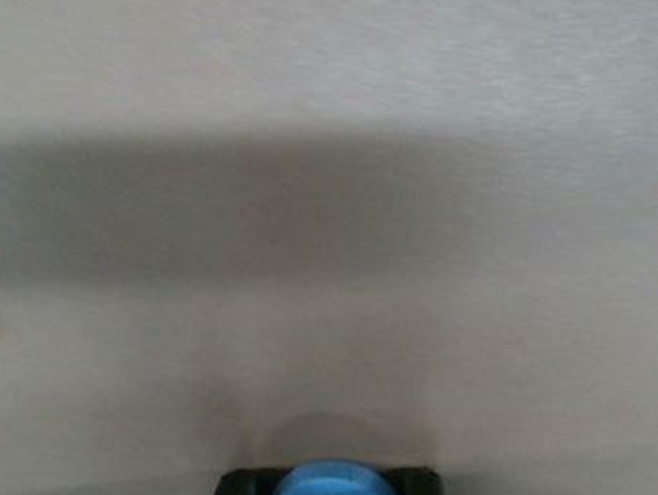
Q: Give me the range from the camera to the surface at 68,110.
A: 14.6 cm
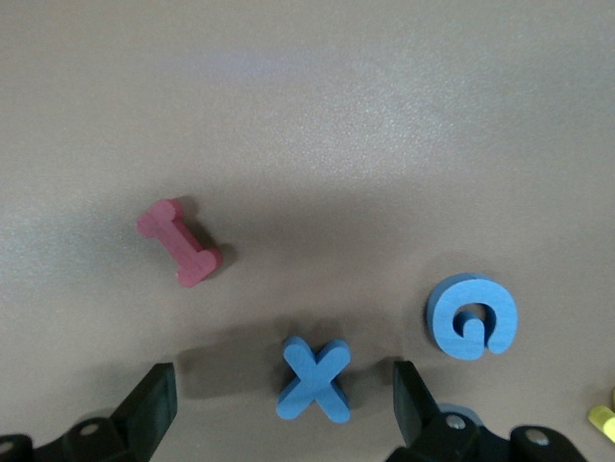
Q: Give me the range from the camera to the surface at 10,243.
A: 14.2 cm
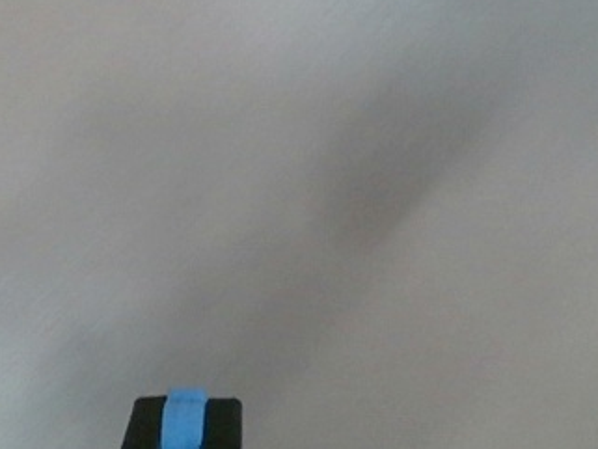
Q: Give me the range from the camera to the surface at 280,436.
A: 24.0 cm
